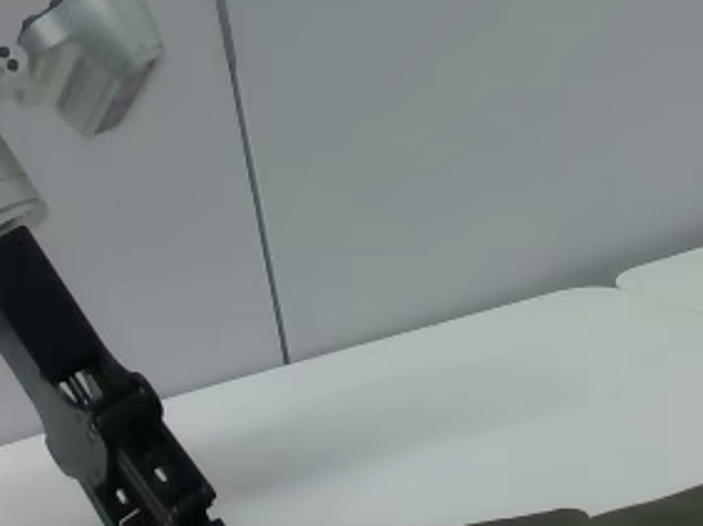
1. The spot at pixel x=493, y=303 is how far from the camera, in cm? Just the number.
94.1
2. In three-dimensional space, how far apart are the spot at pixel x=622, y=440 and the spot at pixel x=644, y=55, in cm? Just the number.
35.2
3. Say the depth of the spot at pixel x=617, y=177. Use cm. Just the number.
96.4
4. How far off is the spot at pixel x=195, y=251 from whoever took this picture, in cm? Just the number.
85.8
